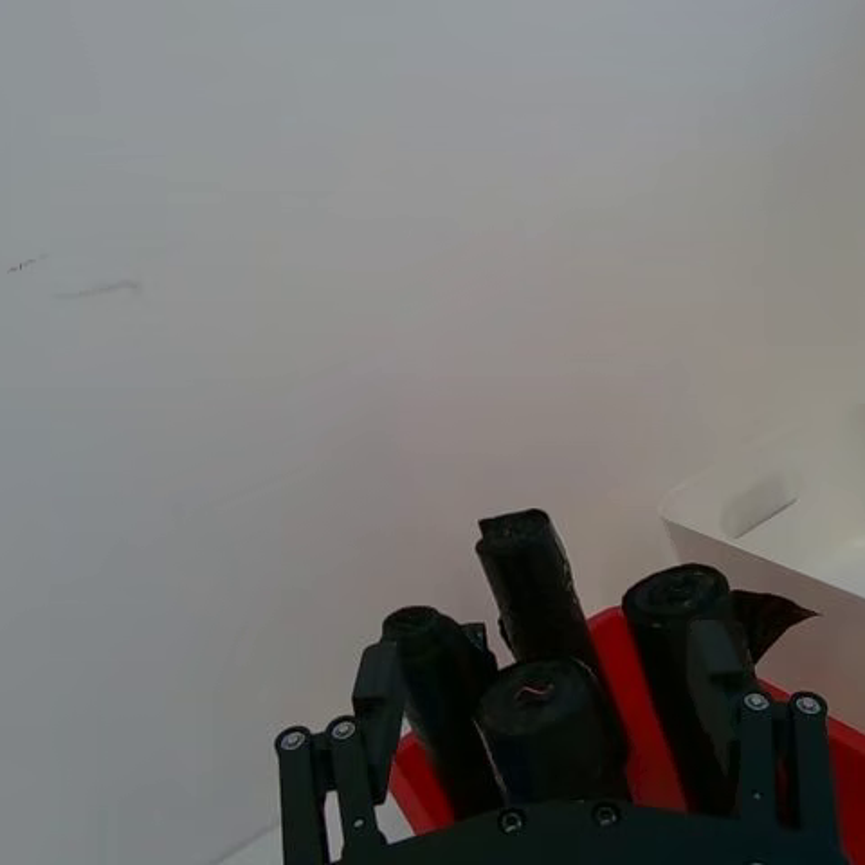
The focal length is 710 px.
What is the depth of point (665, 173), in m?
0.537
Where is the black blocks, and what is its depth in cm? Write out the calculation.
Position in the image: (550, 595)
Endpoints: (498, 610), (573, 586)
Size in the image = √((573 − 498)² + (610 − 586)²) = 79 px
Real size ≈ 4.3 cm
Depth = focal length × real size / size in the image = 710 × 4.3 / 79 = 38.6 cm
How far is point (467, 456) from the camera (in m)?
0.491
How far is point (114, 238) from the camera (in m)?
0.381
